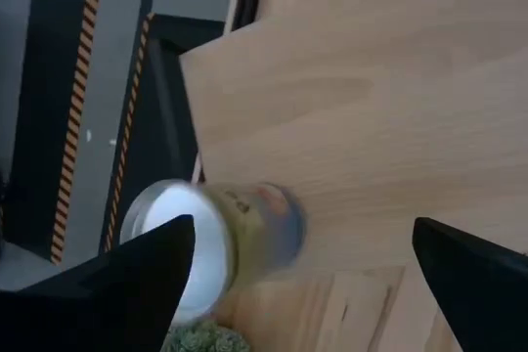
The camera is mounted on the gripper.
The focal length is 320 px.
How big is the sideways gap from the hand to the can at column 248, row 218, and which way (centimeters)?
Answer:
2.8 to the left
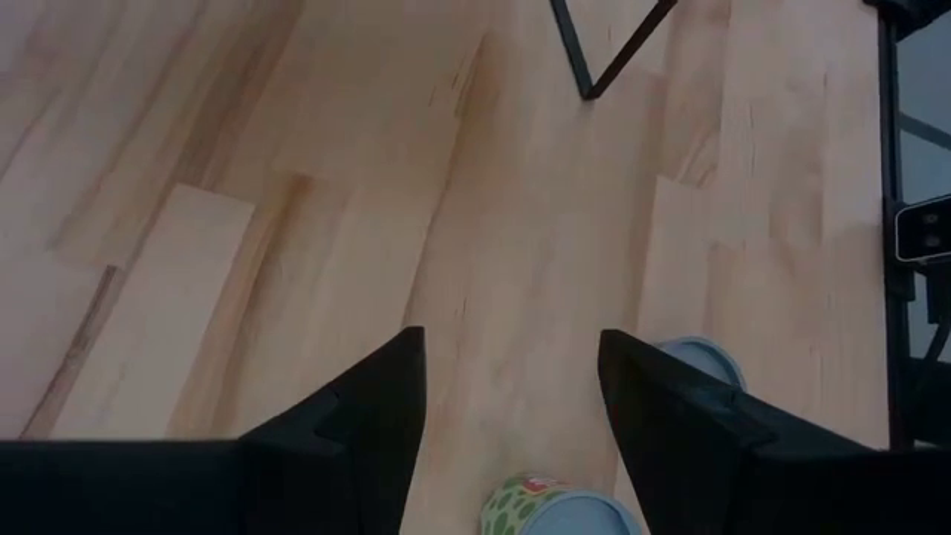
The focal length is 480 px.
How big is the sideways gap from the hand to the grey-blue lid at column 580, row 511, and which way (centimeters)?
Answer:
3.4 to the right
